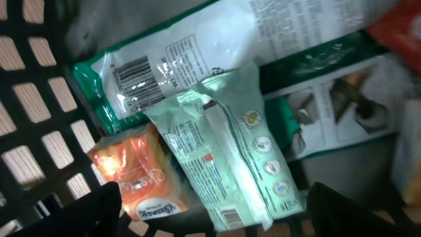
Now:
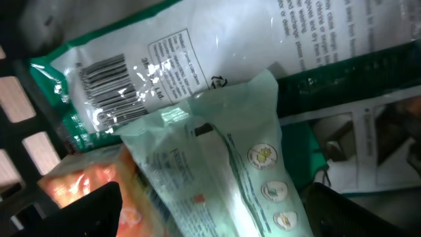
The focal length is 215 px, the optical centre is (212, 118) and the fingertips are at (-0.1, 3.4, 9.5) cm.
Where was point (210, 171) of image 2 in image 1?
[215, 135]
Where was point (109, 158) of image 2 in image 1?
[140, 132]
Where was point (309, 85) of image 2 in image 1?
[281, 70]
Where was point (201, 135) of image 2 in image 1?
[207, 109]
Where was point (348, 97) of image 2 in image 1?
[308, 76]
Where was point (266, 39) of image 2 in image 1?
[249, 39]
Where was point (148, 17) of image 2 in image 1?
[164, 28]
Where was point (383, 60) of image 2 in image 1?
[328, 49]
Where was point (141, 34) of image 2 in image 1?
[159, 40]
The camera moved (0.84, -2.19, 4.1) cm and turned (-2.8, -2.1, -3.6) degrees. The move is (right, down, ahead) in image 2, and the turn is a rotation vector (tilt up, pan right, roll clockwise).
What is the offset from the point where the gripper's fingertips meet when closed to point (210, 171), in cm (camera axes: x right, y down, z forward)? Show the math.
Match in image 1: (215, 135)
Lens distortion: small
Corrected for the turn = (215, 135) rotated by (2.8, 2.1, 3.6) degrees = (222, 125)
Disparity in y = 125 - 171 = -46 px
Pixels from centre = 125 - 118 = 7 px
Depth = (focal length × move down - pixels from centre × move ahead) / disparity = (215 × (-2.19) - 7 × 4.1) / (-46) = (-470.85 - 28.7) / (-46) = -499.55 / (-46) = 10.9 cm
Right of the camera = (x - centre x) × depth / focal length = (210 - 212) × 10.9 / 215 = -0.1 cm
Down from the camera = (y - centre y) × depth / focal length = (171 - 118) × 10.9 / 215 = 2.7 cm
Offset = (right, down, depth) - fingertips = (-0.1, 2.7, 10.9) - (-0.1, 3.4, 9.5) = (0.0, -0.7, 1.4) cm
Would closing now pinch that exact spot? no
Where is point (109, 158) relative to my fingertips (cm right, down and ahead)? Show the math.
Match in image 1: (140, 132)
Lens distortion: small
Corrected for the turn = (140, 132) rotated by (2.8, 2.1, 3.6) degrees = (148, 117)
Disparity in y = 117 - 158 = -41 px
Pixels from centre = 117 - 118 = -1 px
Depth = (focal length × move down - pixels from centre × move ahead) / disparity = (215 × (-2.19) - (-1) × 4.1) / (-41) = (-470.85 - (-4.1)) / (-41) = -466.75 / (-41) = 11.4 cm
Right of the camera = (x - centre x) × depth / focal length = (109 - 212) × 11.4 / 215 = -5.5 cm
Down from the camera = (y - centre y) × depth / focal length = (158 - 118) × 11.4 / 215 = 2.1 cm
Offset = (right, down, depth) - fingertips = (-5.5, 2.1, 11.4) - (-0.1, 3.4, 9.5) = (-5.4, -1.3, 1.9) cm
Would closing now pinch that exact spot? no
